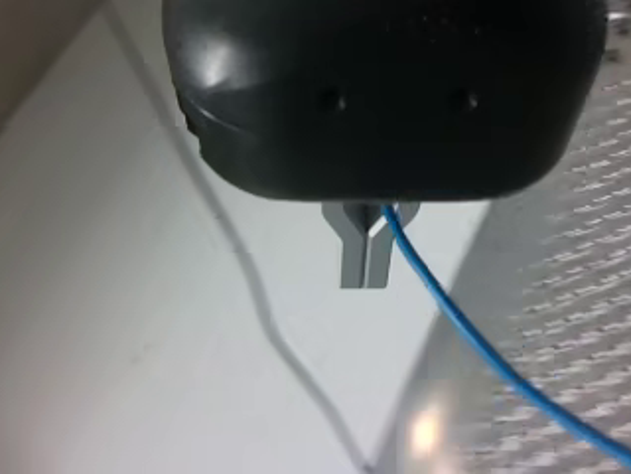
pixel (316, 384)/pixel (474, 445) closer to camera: Pixel (474, 445)
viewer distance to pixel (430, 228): 461 millimeters
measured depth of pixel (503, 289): 402 millimeters
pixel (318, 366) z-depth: 432 millimeters
